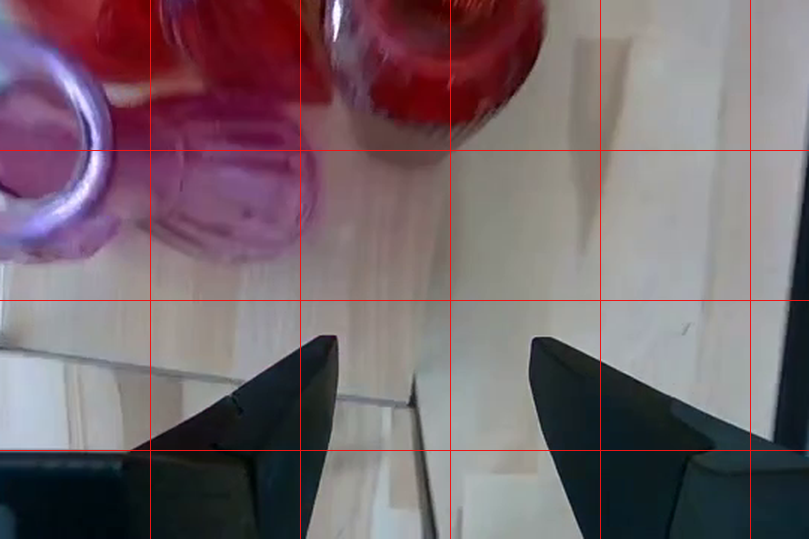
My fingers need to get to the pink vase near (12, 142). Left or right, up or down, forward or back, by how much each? 7.5 centimetres left, then 4.8 centimetres up, then 1.3 centimetres back
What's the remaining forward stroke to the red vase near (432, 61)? 0.6 centimetres
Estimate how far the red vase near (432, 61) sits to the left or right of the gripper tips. 0.3 centimetres left
